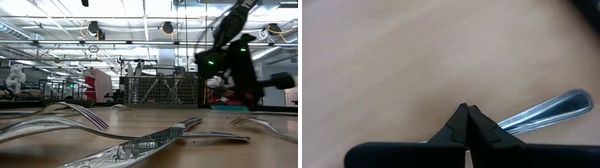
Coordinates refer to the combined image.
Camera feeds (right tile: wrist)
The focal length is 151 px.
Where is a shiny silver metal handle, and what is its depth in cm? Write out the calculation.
Location: (544, 112)
Endpoints: (541, 103), (549, 124)
Apparent span = √((549 − 541)² + (124 − 103)²) = 22 px
Actual span ≈ 1.7 cm
Distance from the camera = focal length × actual span / apparent span = 151 × 1.7 / 22 = 11.7 cm
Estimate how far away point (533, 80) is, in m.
0.118
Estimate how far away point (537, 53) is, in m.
0.122
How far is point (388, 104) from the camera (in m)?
0.114
